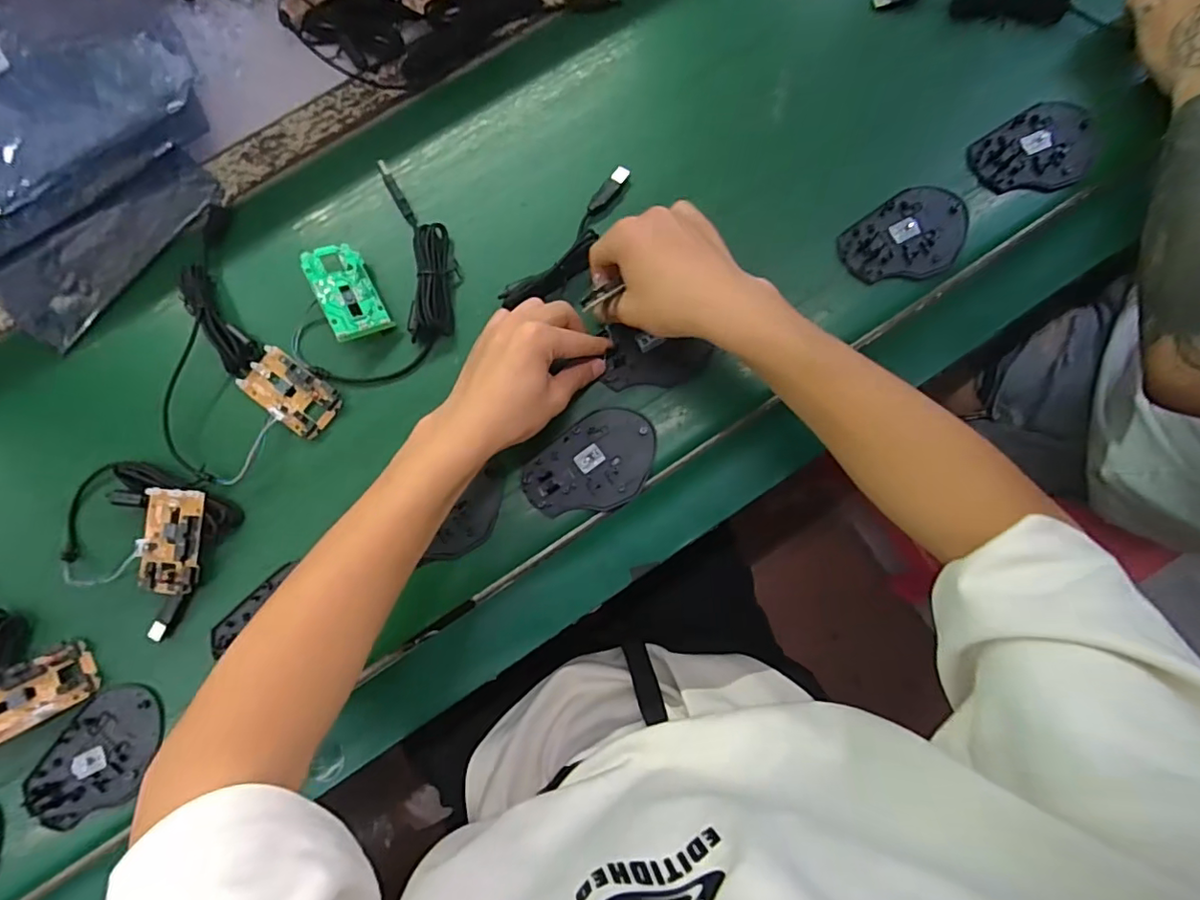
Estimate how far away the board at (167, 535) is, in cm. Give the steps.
Edges: (175, 489), (167, 596)
Physical span ≈ 8.3 cm
Apparent span = √((175 - 167)² + (596 - 489)²) = 107 px
Focal length ≈ 560 px
Depth = focal length · physical span / apparent span = 560 · 8.3 / 107 = 43.4 cm
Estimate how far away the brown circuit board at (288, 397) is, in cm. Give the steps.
Edges: (252, 363), (330, 424)
Physical span ≈ 8.1 cm
Apparent span = √((330 - 252)² + (424 - 363)²) = 99 px
Depth = focal length · physical span / apparent span = 560 · 8.1 / 99 = 45.8 cm
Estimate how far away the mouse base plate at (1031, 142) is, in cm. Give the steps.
Edges: (966, 150), (1096, 149)
Physical span ≈ 11.5 cm
Apparent span = √((1096 - 966)² + (150 - 149)²) = 130 px
Depth = focal length · physical span / apparent span = 560 · 11.5 / 130 = 49.5 cm
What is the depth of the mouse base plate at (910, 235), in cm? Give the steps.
Edges: (838, 236), (967, 236)
Physical span ≈ 10.9 cm
Apparent span = 967 - 838 = 129 px
Depth = focal length · physical span / apparent span = 560 · 10.9 / 129 = 47.3 cm
